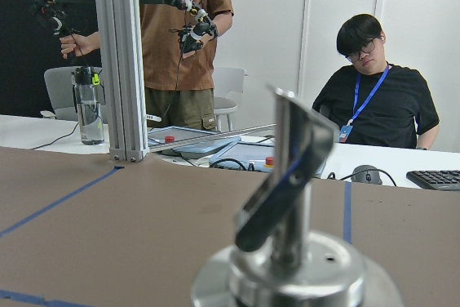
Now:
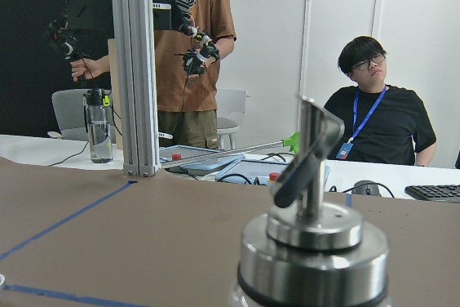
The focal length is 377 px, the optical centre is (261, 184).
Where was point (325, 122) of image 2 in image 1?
[311, 128]
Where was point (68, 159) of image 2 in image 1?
[57, 140]
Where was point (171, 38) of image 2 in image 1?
[165, 13]
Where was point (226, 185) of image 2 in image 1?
[218, 172]
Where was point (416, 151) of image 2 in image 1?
[418, 133]
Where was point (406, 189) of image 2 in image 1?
[408, 174]
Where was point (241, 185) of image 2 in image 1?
[235, 171]
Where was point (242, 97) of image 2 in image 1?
[240, 76]
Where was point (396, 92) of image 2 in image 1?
[399, 72]
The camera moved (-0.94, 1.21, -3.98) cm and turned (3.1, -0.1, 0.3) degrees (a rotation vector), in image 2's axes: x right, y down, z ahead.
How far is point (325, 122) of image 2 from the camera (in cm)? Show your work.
Same point in image 1: (311, 128)
Lens distortion: small
Without the rotation = (311, 128) rotated by (-3.1, 0.1, -0.3) degrees = (311, 148)
Disparity in y = 148 - 122 = 26 px
Pixels from centre = 148 - 184 = -36 px
Depth = (focal length · move down - pixels from centre · move ahead) / disparity = (377 · 1.21 - (-36) · (-3.98)) / 26 = (456.17 - 143.28) / 26 = 312.89 / 26 = 12.0 cm
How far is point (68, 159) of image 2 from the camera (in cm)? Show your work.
Same point in image 1: (57, 140)
Lens distortion: small
Without the rotation = (57, 140) rotated by (-3.1, 0.1, -0.3) degrees = (59, 162)
Disparity in x = 59 - 68 = -9 px, too small to triangulate
Depth by eye ≈ 125.8 cm
